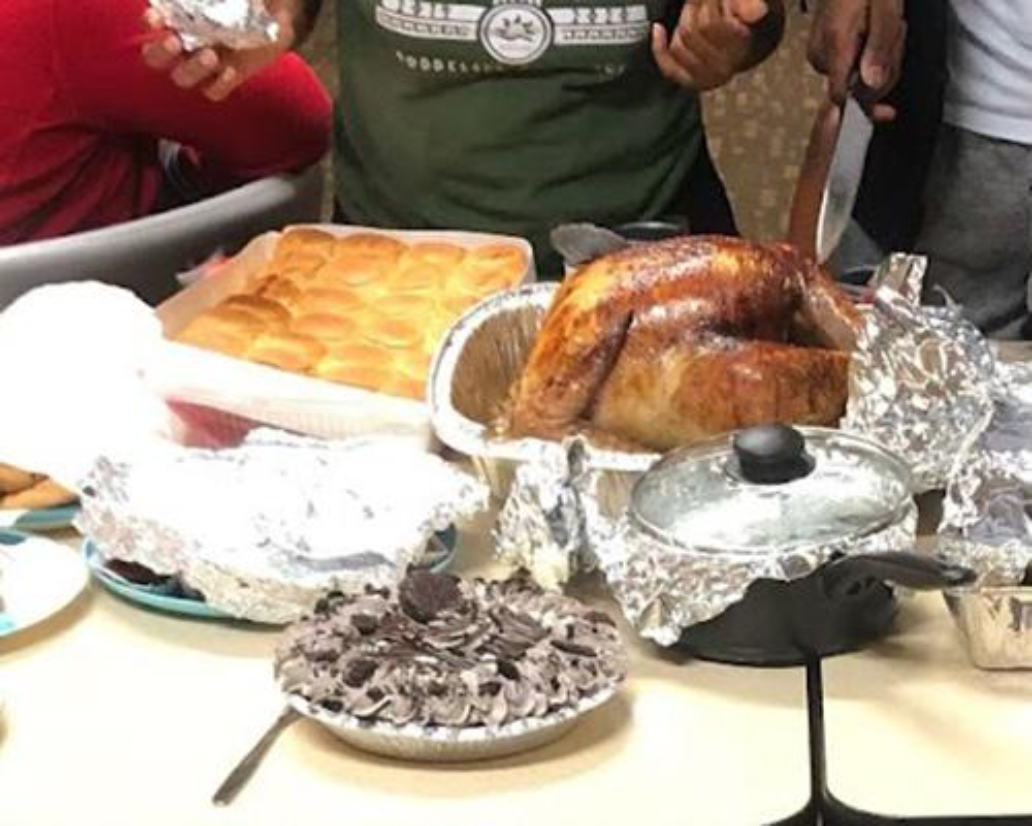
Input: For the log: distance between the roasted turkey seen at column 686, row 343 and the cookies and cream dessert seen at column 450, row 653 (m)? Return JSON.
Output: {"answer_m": 0.35}
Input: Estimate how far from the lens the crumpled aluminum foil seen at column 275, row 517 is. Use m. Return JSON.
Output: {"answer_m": 2.21}
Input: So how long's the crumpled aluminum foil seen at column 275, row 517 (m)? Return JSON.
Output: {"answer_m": 0.30}
